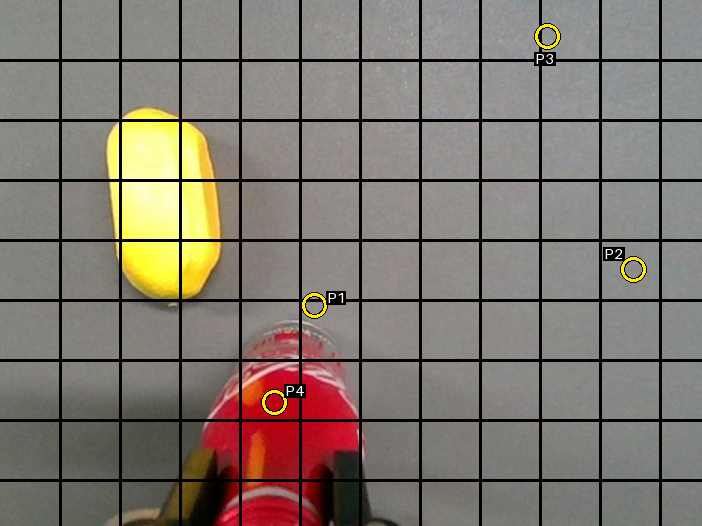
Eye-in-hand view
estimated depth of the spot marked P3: 294 mm
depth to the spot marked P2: 306 mm
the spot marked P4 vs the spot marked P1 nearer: the spot marked P4
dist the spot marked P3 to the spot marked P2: 119 mm
